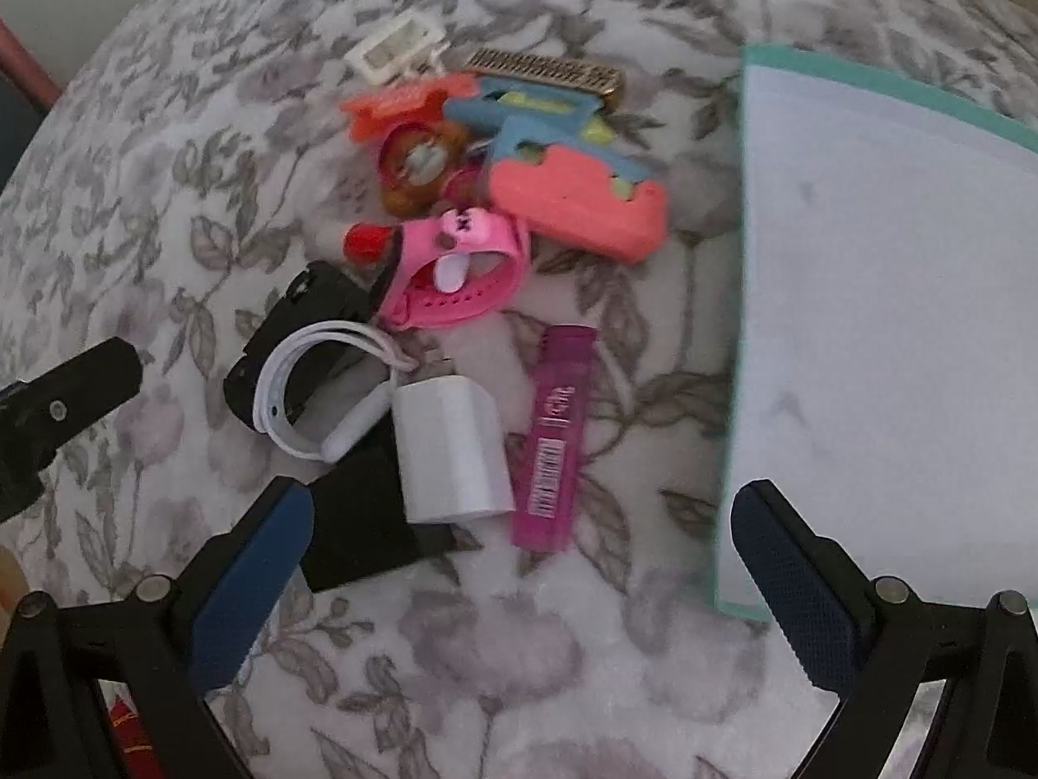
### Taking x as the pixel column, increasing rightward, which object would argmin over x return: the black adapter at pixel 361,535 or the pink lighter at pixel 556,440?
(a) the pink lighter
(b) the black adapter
(b) the black adapter

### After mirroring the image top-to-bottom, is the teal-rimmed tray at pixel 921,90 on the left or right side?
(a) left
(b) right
(b) right

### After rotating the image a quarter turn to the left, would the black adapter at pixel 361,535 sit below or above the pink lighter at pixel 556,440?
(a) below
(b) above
(a) below

